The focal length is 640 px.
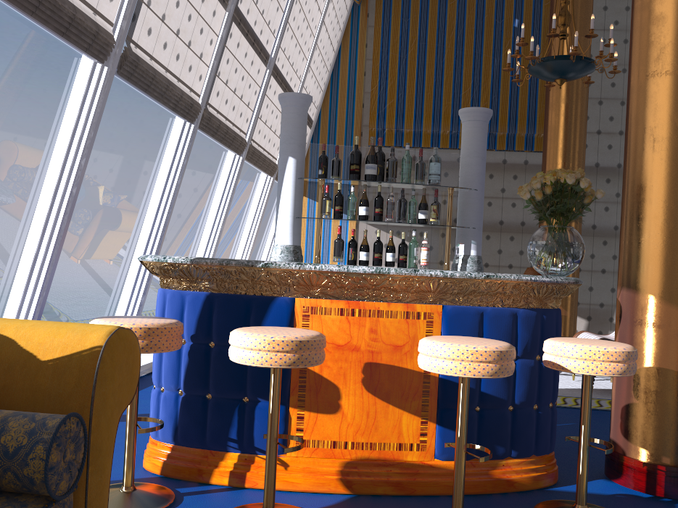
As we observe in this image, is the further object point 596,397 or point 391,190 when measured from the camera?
point 596,397

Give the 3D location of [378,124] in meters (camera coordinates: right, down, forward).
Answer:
(0.58, -1.92, 9.53)

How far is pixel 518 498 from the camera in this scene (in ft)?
9.97

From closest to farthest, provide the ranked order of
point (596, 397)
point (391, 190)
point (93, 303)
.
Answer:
point (391, 190), point (596, 397), point (93, 303)

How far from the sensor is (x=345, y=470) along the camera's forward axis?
2.98 meters

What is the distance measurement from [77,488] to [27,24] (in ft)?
83.5

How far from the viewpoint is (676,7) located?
319 cm

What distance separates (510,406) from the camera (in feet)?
10.3

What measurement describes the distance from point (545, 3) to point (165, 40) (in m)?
6.78

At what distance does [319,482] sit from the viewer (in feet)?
9.73

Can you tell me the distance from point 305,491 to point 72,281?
2330 cm

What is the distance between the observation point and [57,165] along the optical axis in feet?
12.4

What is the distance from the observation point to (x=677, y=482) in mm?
3087

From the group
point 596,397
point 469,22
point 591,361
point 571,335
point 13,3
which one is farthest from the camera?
point 469,22

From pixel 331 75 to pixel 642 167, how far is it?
705 centimetres

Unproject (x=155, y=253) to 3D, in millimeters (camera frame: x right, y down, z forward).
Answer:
(-1506, -5, 5294)

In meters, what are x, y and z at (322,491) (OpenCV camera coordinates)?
(-0.08, 1.10, 2.96)

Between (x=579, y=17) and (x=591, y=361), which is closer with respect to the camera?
(x=591, y=361)

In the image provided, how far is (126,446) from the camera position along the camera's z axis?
2.76 metres

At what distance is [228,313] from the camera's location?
3.04 m

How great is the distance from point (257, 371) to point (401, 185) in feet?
5.89

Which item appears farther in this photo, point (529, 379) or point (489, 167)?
point (489, 167)

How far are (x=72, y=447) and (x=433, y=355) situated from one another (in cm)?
135
